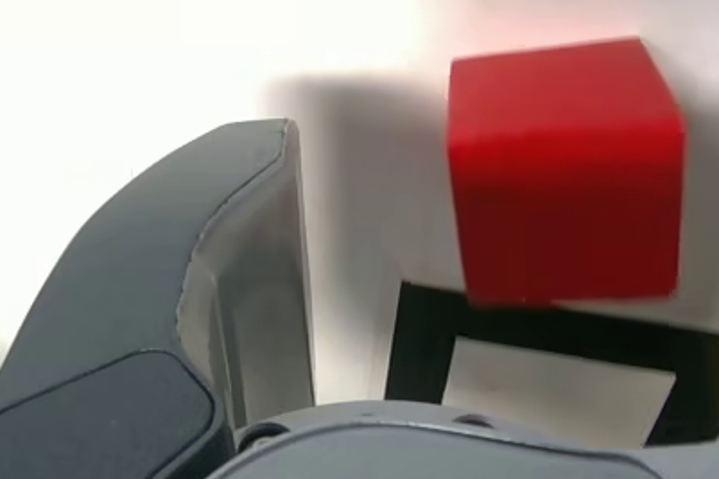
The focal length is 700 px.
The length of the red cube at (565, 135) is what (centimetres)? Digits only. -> 5.3
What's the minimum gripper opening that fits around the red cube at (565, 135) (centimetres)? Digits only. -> 3.8
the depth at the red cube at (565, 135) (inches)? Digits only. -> 4.7
